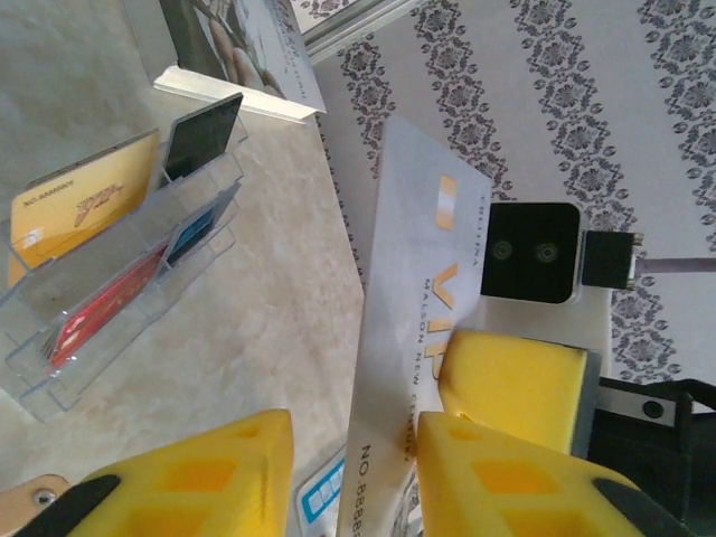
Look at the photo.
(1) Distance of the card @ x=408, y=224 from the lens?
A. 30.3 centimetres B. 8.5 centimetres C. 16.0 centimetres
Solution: B. 8.5 centimetres
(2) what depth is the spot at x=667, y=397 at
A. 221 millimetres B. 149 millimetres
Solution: B. 149 millimetres
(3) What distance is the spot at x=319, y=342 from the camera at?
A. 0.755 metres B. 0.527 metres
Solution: B. 0.527 metres
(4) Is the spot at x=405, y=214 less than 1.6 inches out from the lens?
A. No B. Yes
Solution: A. No
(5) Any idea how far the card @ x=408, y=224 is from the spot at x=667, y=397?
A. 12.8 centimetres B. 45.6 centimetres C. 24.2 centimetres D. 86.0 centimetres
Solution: A. 12.8 centimetres
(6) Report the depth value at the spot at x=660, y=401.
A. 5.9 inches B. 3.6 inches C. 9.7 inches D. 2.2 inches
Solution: A. 5.9 inches
